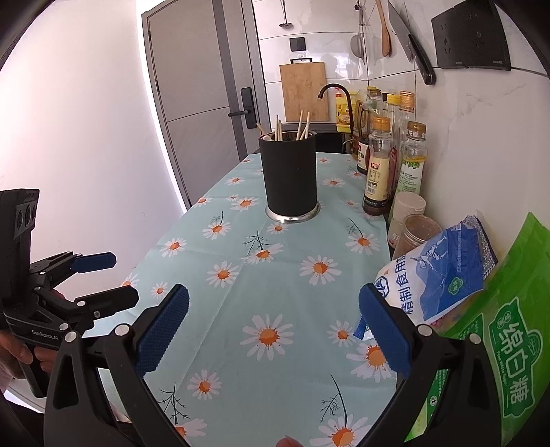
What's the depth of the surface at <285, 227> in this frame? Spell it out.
forty-one centimetres
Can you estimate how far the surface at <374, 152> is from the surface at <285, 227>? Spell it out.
twenty-three centimetres
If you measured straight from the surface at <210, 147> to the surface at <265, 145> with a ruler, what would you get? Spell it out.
one hundred twenty-seven centimetres
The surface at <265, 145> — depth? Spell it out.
thirty-six centimetres
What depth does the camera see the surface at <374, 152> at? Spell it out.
thirty-five centimetres
